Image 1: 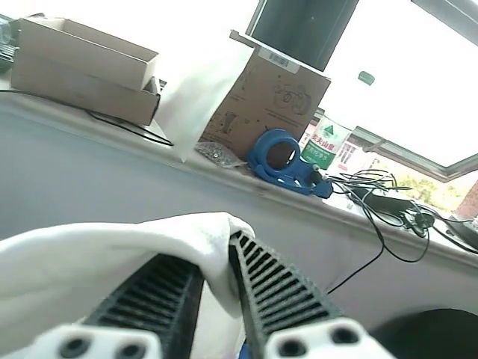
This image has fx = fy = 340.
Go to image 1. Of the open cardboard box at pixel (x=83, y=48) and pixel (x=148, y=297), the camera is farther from the open cardboard box at pixel (x=83, y=48).
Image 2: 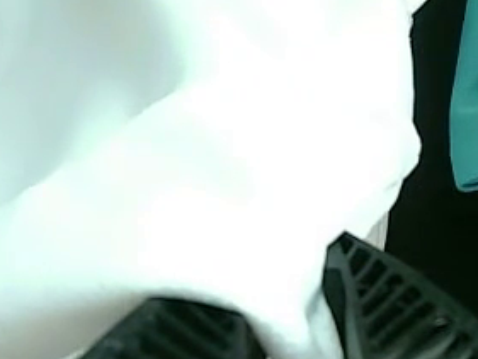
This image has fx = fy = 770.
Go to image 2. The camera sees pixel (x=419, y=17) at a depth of 0.266 metres.
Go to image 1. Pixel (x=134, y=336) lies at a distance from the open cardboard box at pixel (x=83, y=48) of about 0.569 metres.
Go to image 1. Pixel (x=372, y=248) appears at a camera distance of 0.748 metres.
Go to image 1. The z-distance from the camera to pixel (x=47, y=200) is 0.551 metres.
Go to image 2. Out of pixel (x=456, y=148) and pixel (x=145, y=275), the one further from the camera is pixel (x=456, y=148).
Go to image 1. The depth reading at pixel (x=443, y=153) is 1.107 metres.
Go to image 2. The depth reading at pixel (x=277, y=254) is 0.126 metres.
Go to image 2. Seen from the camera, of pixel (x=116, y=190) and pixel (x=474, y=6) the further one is pixel (x=474, y=6).
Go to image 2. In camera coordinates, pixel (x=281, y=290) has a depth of 0.121 metres.
